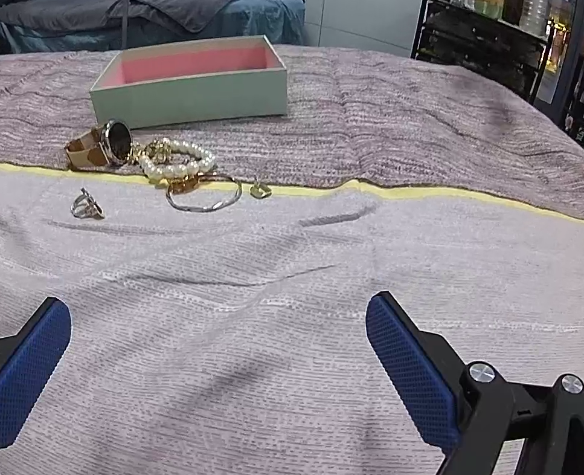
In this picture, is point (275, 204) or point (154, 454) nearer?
point (154, 454)

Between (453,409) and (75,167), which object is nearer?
(453,409)

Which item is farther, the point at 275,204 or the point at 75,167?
the point at 75,167

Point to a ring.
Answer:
(87, 206)

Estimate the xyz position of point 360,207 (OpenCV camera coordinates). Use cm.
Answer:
(4.5, -1.9, 24.1)

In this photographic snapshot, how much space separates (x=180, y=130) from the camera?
33.5 cm

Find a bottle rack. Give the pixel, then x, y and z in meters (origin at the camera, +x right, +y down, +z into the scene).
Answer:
[492, 26], at (0.517, -0.474, 0.698)

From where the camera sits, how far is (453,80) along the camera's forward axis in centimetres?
48.4

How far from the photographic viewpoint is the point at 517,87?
75.4 cm

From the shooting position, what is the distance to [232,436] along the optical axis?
13.3cm

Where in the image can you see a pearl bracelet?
(178, 159)

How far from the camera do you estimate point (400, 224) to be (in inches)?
9.15

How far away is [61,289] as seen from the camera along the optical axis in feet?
0.533

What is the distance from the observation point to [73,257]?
0.641 feet

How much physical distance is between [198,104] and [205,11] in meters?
0.723

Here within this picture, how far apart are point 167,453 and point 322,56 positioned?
542 mm

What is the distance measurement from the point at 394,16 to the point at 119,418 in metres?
1.489

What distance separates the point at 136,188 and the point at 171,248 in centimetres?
8.9

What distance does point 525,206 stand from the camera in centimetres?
25.6

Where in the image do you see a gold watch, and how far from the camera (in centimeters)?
[99,147], 26.5 centimeters

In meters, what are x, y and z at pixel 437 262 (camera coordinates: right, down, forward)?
(0.086, 0.016, 0.206)

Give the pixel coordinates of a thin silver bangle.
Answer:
[205,196]
